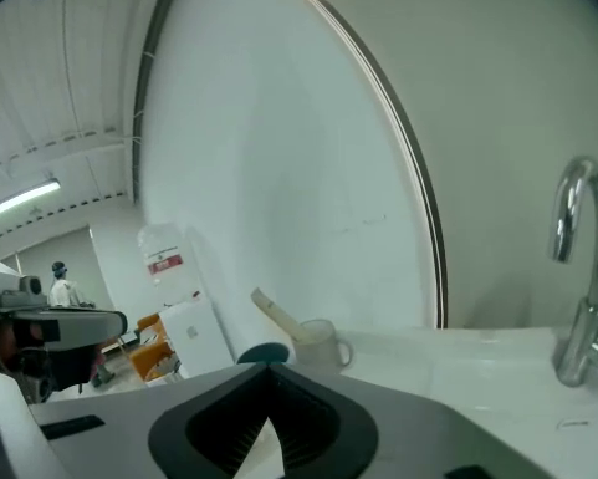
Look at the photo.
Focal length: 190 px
The estimated distance from the point at [236, 297] to the cup at pixel [322, 344] is 0.575 m.
Comparing the toothbrush at pixel [276, 311] and the point at [223, 108], the smaller distance from the camera belongs to the toothbrush at pixel [276, 311].
The segment joining the point at [323, 235] and the toothbrush at pixel [276, 311] has a length of 0.183 m.
Comparing the point at [236, 297] and the cup at pixel [322, 344], the smaller distance from the camera belongs to the cup at pixel [322, 344].
